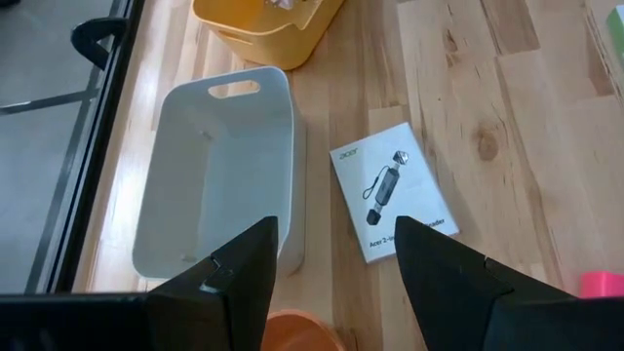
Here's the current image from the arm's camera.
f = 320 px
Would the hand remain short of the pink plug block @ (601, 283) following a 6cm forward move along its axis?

yes

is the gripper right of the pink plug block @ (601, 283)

no

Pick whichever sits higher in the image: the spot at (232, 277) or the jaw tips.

the jaw tips

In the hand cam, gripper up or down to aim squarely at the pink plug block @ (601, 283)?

down

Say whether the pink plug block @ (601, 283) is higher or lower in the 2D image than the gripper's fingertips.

lower

